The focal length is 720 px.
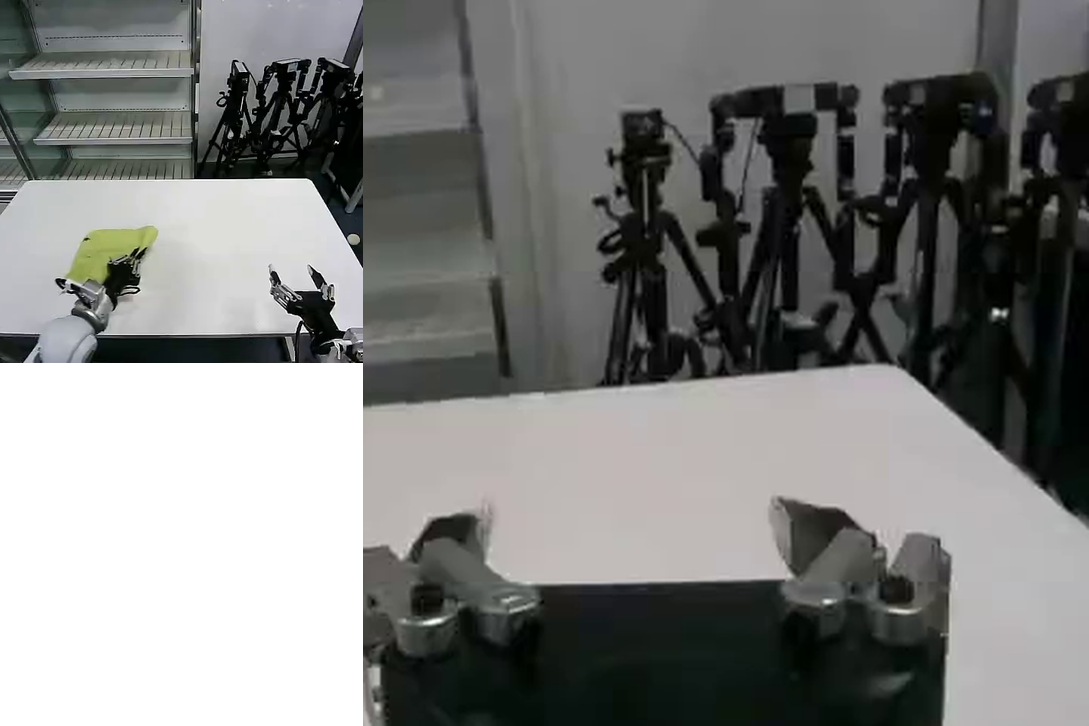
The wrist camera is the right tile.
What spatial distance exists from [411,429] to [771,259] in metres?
0.830

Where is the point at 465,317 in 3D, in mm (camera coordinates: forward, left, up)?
(1237, 471, 82)

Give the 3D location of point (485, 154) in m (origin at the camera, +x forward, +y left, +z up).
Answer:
(0.974, 0.341, 0.296)

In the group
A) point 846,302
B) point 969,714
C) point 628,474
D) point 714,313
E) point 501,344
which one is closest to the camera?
point 969,714

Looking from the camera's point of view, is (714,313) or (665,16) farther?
(665,16)

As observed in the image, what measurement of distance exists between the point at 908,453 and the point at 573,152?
4.089ft

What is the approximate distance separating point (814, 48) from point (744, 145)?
0.315 metres

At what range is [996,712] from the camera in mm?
341

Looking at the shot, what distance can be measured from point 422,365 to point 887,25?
1294mm

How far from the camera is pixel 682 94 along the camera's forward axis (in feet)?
5.350

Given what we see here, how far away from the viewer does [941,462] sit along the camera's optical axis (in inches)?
22.32

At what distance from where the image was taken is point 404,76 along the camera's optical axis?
4.503 ft

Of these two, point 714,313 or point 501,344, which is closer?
point 501,344

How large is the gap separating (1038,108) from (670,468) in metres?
1.238

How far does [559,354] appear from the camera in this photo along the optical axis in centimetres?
166.3

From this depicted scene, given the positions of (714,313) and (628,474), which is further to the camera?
(714,313)

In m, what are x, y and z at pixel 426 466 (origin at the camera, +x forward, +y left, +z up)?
(0.573, 0.253, -0.087)

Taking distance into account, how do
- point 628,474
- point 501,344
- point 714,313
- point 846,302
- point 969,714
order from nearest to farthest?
point 969,714, point 628,474, point 501,344, point 714,313, point 846,302

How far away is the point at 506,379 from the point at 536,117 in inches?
29.59

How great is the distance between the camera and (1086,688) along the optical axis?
355 mm

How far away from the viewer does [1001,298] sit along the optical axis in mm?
1313

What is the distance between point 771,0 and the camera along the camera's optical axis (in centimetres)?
162.2

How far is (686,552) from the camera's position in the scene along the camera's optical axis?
1.501ft
